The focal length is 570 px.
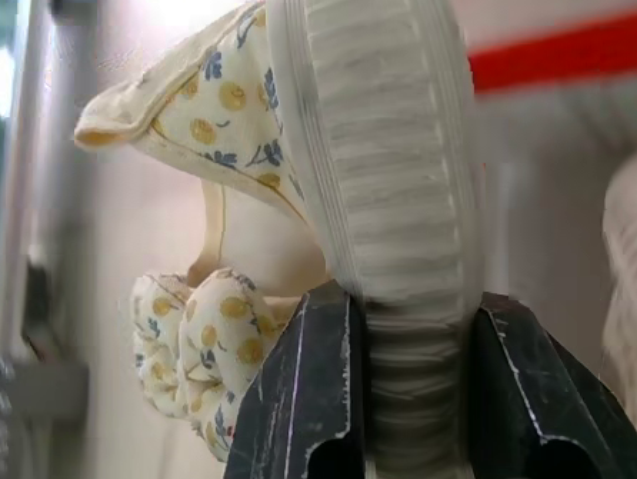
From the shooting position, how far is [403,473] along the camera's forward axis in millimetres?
82

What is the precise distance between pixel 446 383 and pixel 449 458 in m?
0.01

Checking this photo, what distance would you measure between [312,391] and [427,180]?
31 mm

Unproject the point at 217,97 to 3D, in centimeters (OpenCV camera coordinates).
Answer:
(-1.9, -2.7, 11.0)

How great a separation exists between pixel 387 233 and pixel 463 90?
0.071 feet

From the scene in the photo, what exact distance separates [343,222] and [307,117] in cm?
1.5

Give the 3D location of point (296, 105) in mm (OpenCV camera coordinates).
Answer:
(-3, -18, 79)

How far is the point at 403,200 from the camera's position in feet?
0.24

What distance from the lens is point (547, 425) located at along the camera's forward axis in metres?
0.06

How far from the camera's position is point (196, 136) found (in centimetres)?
11.9

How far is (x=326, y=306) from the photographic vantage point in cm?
7.8

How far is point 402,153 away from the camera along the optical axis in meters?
0.07

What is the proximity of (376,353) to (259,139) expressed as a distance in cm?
5.0

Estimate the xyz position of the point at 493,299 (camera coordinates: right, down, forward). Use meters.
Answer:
(0.025, 0.009, 0.079)

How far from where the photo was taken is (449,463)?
8.1 cm

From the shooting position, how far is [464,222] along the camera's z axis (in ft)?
0.24

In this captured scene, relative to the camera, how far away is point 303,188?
0.267 ft

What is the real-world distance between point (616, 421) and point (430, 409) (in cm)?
2.6
